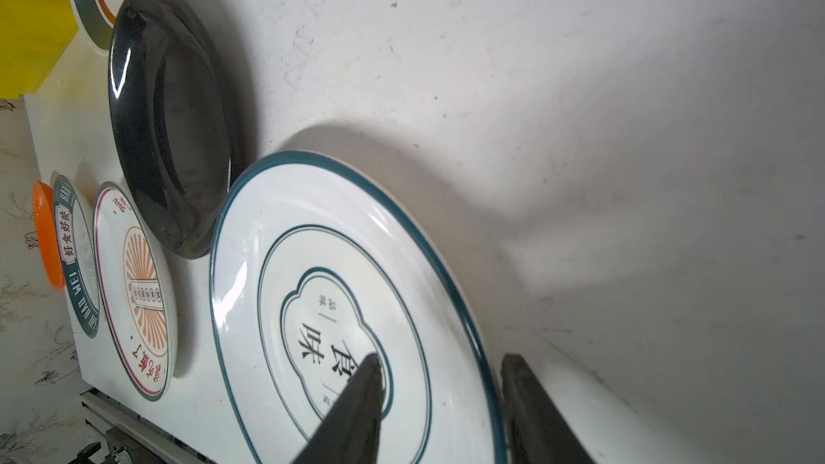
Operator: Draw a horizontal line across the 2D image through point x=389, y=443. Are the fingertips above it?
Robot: Yes.
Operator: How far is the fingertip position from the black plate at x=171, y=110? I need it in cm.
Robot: 23.5 centimetres, roughly.
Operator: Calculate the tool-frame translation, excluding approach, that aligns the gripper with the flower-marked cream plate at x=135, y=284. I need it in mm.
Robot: Move the gripper 289 millimetres left and 128 millimetres down.
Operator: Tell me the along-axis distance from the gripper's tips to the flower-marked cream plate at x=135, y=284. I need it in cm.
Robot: Roughly 17.7 centimetres ahead of the tips.
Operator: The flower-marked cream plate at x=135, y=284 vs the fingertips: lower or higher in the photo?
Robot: In the photo, the flower-marked cream plate at x=135, y=284 appears higher than the fingertips.
